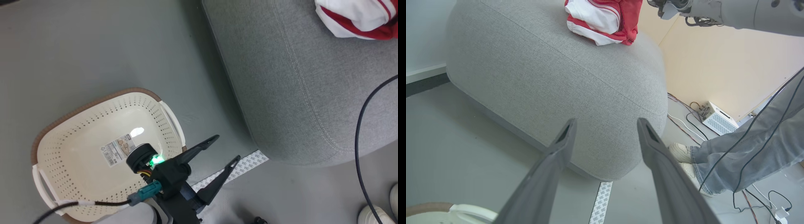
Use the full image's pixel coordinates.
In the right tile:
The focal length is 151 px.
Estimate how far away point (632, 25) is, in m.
0.369
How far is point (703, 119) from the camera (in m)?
1.303
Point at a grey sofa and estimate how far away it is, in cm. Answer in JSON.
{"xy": [546, 68], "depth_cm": 29.9}
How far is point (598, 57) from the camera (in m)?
0.334
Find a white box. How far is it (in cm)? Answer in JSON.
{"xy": [716, 119], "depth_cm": 124.0}
